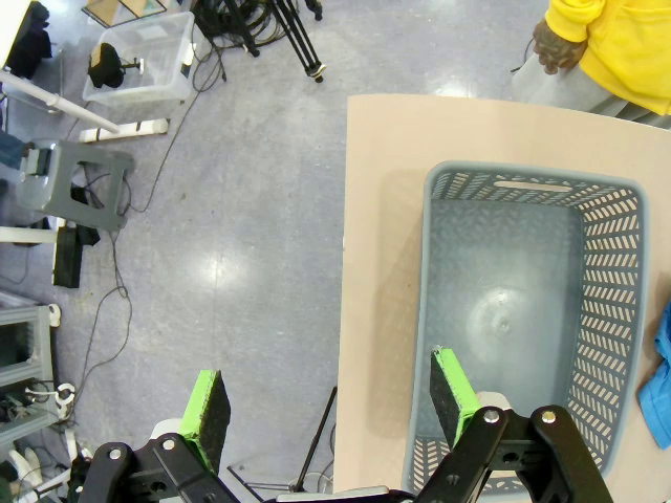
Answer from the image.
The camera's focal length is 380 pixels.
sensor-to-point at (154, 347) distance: 1.40 m
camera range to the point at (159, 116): 1.43 m
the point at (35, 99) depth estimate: 1.60 m
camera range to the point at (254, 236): 1.35 m
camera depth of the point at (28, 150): 1.01 m
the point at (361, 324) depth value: 0.42 m
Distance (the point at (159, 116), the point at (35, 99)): 1.10 m
